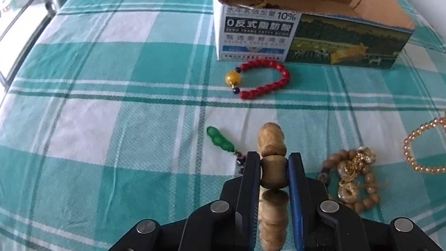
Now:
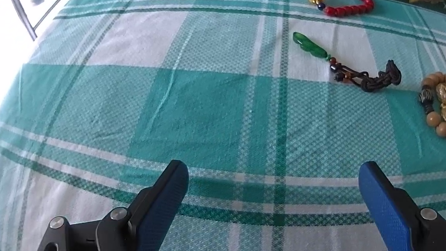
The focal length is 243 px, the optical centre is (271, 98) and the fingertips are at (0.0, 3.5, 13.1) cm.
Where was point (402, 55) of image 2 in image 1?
[309, 134]
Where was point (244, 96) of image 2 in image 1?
[168, 193]
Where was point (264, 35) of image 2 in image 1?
[184, 129]
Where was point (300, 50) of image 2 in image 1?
[212, 145]
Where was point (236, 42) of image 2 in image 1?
[160, 139]
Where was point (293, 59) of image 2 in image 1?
[206, 155]
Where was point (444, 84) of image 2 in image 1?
[346, 161]
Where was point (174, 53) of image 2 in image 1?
[113, 151]
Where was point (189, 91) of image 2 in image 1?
[129, 189]
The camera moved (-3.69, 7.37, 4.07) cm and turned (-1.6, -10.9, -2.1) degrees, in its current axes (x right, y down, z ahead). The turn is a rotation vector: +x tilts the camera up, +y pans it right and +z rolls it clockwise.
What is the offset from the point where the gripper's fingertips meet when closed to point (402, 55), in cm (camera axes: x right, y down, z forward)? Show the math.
In image 1: (309, 134)
Lens distortion: too large to triangulate
Estimated depth ≈ 20.1 cm
Right of the camera ≈ 12.3 cm
Down from the camera ≈ -4.1 cm
From the fingertips = (right, down, depth) - fingertips = (12.3, -4.1, 20.1) - (0.0, 3.5, 13.1) = (12.3, -7.6, 7.0) cm
Is that point where the fingertips would close? no
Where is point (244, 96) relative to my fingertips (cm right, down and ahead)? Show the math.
In image 1: (168, 193)
Lens distortion: too large to triangulate
Estimated depth ≈ 15.7 cm
Right of the camera = (x - centre x) · depth / focal length = (244 - 271) · 15.7 / 243 = -1.7 cm
Down from the camera = (y - centre y) · depth / focal length = (96 - 98) · 15.7 / 243 = -0.1 cm
From the fingertips = (right, down, depth) - fingertips = (-1.7, -0.1, 15.7) - (0.0, 3.5, 13.1) = (-1.7, -3.6, 2.6) cm
Is that point where the fingertips would close? no
